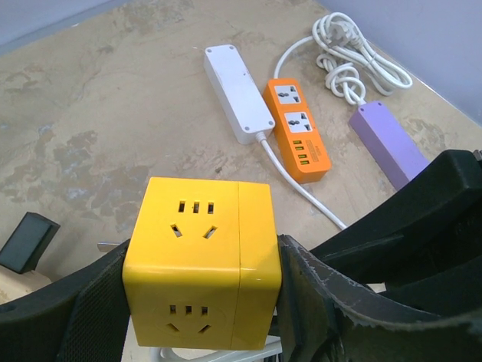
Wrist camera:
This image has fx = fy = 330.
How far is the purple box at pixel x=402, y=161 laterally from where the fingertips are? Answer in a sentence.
Measured left/right from the fingertips, the purple box at pixel x=402, y=161 sits 25.3 cm right.
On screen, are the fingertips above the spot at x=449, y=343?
Yes.
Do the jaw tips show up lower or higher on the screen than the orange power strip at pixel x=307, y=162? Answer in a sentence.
The jaw tips are lower in the image.
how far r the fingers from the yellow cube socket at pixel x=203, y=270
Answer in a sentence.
The yellow cube socket at pixel x=203, y=270 lies roughly 3.0 cm from the fingertips.
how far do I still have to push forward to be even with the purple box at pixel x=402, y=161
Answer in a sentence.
Counting only the direction the gripper points, the purple box at pixel x=402, y=161 is ahead of the jaw tips by 25.0 cm.
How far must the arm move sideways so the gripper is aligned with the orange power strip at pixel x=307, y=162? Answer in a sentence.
Lining my fingers up with the orange power strip at pixel x=307, y=162 takes a sideways move of 11.2 cm right.
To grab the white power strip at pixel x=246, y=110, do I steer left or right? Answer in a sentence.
In the photo, the white power strip at pixel x=246, y=110 is found to the right of the gripper.
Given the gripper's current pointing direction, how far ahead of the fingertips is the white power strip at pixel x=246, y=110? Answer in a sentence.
For the fingertips to be even with the white power strip at pixel x=246, y=110, the arm must advance 29.4 cm.
